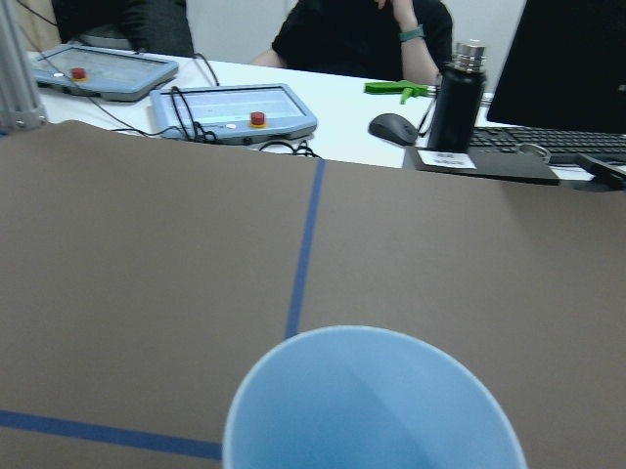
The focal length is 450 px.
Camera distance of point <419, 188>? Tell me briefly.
I'd say 556 millimetres.
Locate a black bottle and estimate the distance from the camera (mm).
<459, 94>, 676 millimetres
